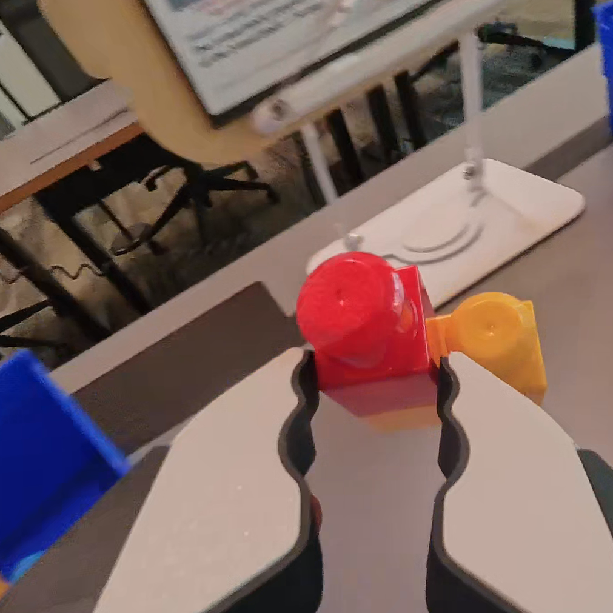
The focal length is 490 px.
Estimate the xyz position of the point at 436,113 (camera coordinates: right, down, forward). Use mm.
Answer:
(648, -877, 2444)

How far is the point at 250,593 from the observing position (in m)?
0.062

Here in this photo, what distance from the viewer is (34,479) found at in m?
0.407

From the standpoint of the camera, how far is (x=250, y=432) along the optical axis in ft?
0.313

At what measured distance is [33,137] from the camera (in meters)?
1.891

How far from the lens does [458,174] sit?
0.521 meters

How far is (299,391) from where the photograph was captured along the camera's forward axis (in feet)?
0.358

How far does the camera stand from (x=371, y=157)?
7.785ft

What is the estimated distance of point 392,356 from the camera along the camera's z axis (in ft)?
0.402

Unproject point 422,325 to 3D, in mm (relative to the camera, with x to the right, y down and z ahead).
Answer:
(31, 6, 125)

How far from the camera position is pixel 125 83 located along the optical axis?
0.339 metres
